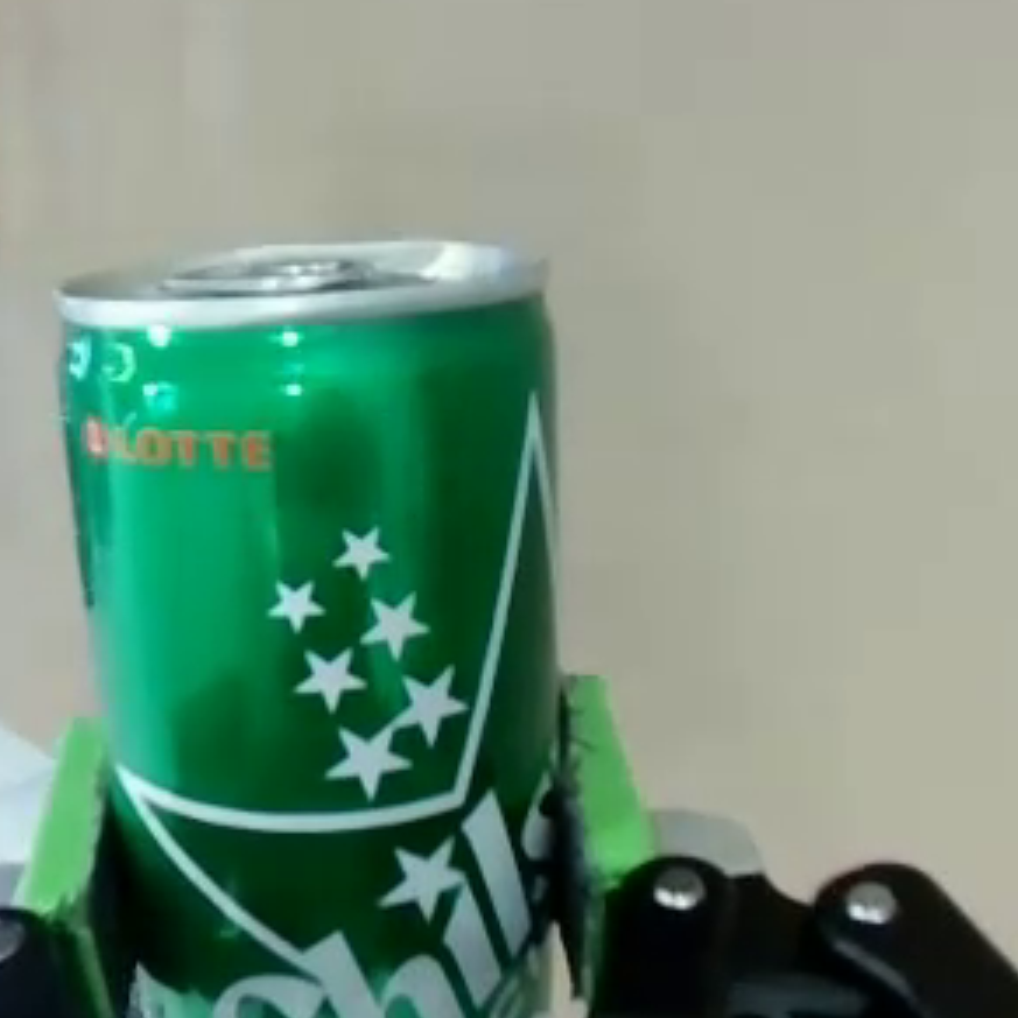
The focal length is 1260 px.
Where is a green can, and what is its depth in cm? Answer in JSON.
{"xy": [309, 428], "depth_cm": 10.5}
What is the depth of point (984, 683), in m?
0.313
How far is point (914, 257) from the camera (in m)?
0.315
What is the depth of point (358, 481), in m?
0.106
